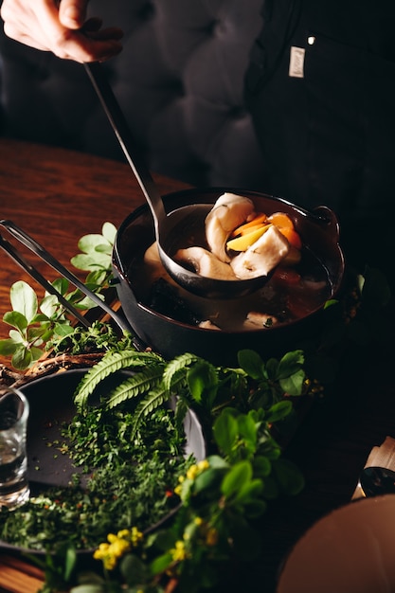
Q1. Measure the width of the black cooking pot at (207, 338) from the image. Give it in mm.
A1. roughly 184 mm

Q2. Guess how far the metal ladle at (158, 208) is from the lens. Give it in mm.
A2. roughly 873 mm

